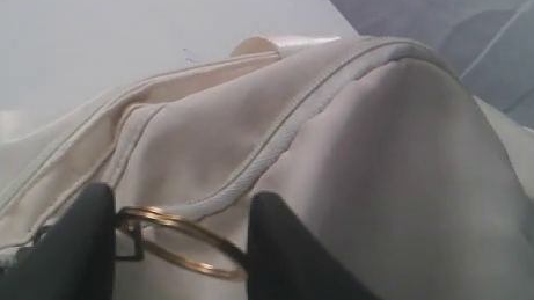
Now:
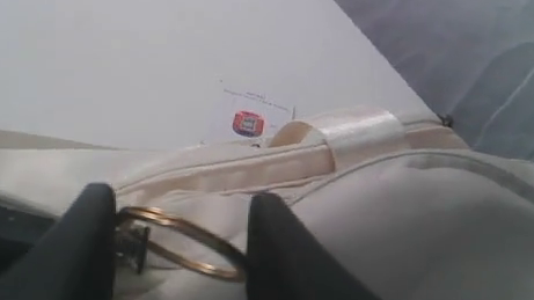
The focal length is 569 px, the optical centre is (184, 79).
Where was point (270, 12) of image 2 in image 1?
out of view
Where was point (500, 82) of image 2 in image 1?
[463, 49]
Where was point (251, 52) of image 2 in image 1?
[215, 18]
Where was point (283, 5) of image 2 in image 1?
out of view
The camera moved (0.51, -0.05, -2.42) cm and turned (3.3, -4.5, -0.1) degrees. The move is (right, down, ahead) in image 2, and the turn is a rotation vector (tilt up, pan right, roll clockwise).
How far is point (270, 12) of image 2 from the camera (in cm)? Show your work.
In image 1: out of view, so can't triangulate
Estimated depth ≈ 57.5 cm
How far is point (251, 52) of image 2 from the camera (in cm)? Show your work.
In image 1: (215, 18)
Lens distortion: small
With the camera's turn undone = (215, 18) rotated by (-3.3, 4.5, 0.1) degrees = (260, 51)
Parallax in x = 260 − 251 = 9 px, too small to triangulate
Estimated depth ≈ 53.7 cm
